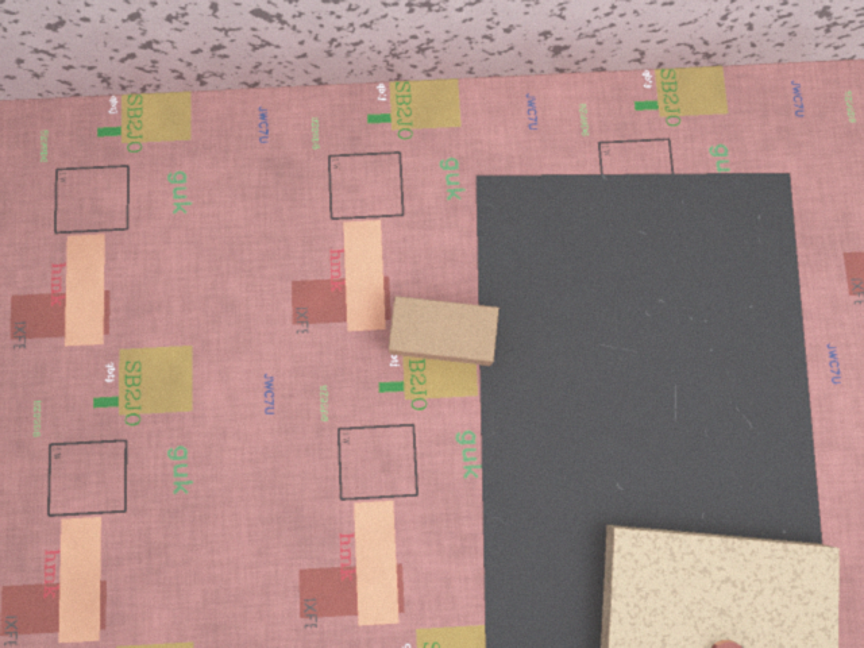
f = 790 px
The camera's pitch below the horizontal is 81 degrees.
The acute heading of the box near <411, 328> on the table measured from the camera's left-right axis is 6 degrees.
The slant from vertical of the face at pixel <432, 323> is 90 degrees.
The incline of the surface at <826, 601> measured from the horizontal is 0 degrees.
